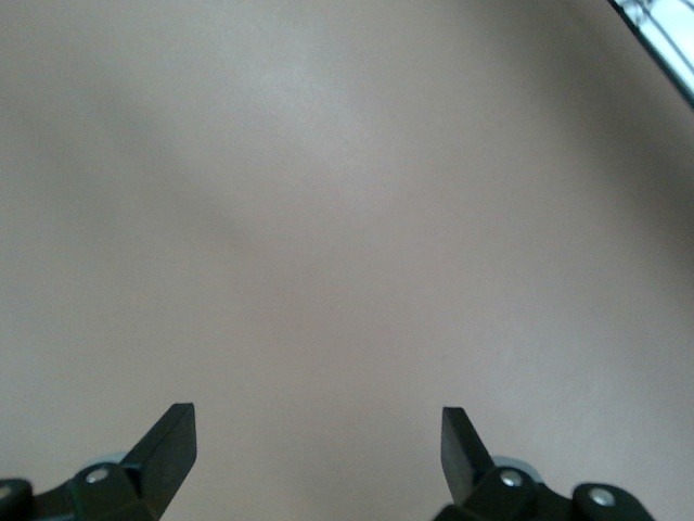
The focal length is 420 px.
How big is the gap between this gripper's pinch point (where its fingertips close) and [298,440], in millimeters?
314

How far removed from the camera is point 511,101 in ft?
1.413

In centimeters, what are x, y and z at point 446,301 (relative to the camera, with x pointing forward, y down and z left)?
(43.7, 4.1, -10.0)

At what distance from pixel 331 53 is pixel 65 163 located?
1.021ft

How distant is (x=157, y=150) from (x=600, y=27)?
47.8 cm

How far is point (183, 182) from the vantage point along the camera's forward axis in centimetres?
44.8

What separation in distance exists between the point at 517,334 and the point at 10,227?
1.838 feet

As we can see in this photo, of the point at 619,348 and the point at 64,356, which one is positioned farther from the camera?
the point at 64,356

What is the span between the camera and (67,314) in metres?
0.456

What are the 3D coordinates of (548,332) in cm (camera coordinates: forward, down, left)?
(43.3, 7.3, -20.6)

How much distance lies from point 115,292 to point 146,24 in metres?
0.291

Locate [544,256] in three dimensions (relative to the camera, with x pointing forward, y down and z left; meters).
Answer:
(0.432, -0.006, -0.202)

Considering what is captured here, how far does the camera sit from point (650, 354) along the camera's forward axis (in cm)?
42.8

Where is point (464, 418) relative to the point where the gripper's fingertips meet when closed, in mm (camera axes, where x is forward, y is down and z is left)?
(-28, -9, -48)

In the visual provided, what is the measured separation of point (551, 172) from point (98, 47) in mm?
500

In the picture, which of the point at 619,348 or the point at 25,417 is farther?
the point at 25,417

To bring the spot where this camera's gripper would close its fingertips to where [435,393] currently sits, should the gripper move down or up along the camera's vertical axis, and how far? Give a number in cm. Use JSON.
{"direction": "down", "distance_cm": 7.8}

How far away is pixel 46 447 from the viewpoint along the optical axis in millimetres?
460

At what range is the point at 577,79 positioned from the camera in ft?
1.402

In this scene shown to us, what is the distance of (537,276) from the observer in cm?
43.2

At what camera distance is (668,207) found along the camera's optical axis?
42.6 centimetres

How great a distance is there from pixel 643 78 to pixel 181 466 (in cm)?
51.5

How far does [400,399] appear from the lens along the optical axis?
440 millimetres

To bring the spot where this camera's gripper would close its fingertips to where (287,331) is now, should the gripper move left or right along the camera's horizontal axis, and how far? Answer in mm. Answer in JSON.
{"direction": "left", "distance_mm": 55}
